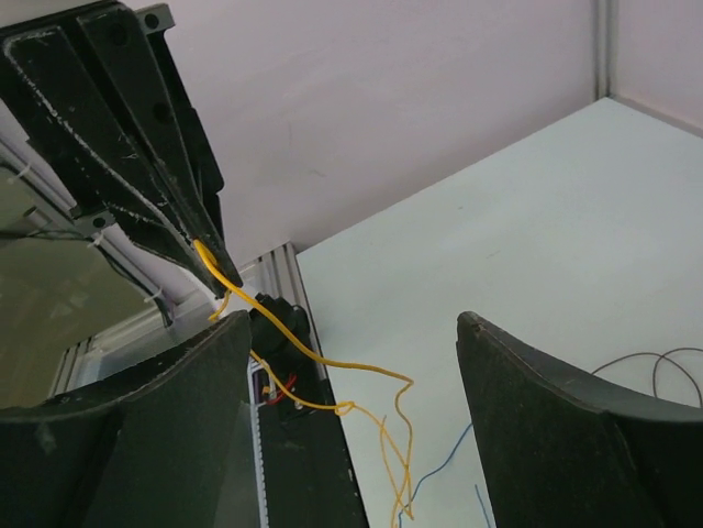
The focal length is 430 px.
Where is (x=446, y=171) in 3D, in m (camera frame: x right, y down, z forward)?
(0.195, -0.208, 0.932)

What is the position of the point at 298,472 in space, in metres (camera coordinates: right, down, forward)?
(-0.077, 0.271, 0.565)

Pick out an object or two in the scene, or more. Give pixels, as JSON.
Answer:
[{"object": "orange cable", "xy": [331, 364]}]

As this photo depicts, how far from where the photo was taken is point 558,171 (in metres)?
0.77

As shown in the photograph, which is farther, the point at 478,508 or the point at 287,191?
the point at 287,191

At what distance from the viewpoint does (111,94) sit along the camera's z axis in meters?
0.18

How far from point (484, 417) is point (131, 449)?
0.08 meters

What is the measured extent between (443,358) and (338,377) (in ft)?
0.52

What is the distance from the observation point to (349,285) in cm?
77.5

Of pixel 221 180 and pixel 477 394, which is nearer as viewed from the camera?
pixel 477 394

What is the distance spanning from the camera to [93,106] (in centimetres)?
17.7

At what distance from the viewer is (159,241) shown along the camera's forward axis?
219mm

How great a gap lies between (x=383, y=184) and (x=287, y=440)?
0.55 meters

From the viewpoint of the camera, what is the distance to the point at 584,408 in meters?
0.07

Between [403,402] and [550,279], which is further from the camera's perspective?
[550,279]

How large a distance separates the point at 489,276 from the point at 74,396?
2.114 feet

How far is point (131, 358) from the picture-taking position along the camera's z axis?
0.85 metres

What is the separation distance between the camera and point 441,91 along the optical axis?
82.3cm
